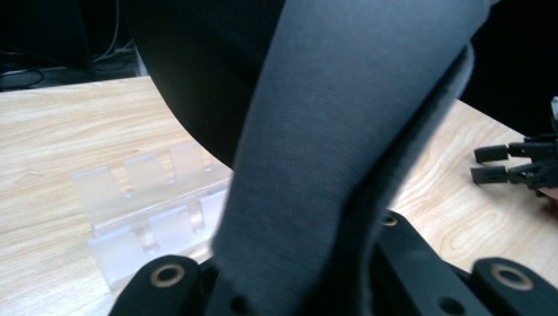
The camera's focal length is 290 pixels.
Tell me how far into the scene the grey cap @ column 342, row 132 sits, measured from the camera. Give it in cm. roughly 5.9 cm
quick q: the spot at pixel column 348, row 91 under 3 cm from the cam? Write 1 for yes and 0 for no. 0
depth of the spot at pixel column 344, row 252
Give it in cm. roughly 6.5 cm
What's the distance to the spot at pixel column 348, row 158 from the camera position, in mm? roughly 60 mm
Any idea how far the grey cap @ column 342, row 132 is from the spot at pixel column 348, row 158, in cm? roughly 0.6 cm
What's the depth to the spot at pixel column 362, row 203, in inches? roughly 2.5 in
